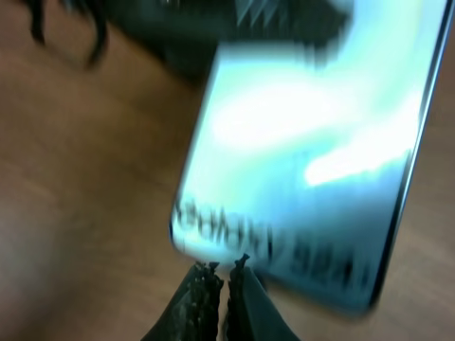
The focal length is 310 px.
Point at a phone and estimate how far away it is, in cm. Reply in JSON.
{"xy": [293, 188], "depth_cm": 9.5}
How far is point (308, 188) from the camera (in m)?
0.094
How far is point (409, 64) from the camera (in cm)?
9.0
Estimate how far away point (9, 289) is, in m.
0.403
